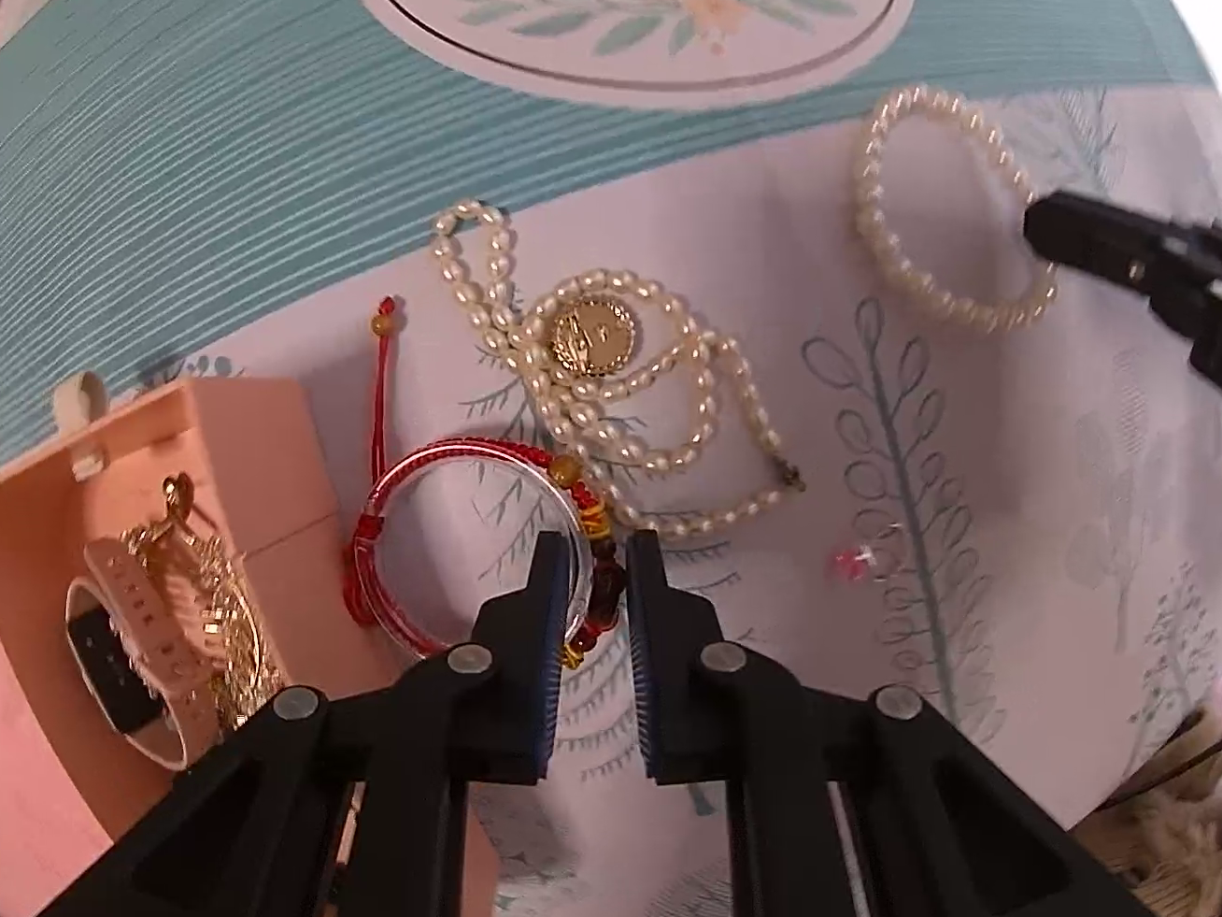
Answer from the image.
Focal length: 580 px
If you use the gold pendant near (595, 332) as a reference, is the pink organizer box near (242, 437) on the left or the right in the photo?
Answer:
left
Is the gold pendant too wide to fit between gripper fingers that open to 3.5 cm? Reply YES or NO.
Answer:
NO
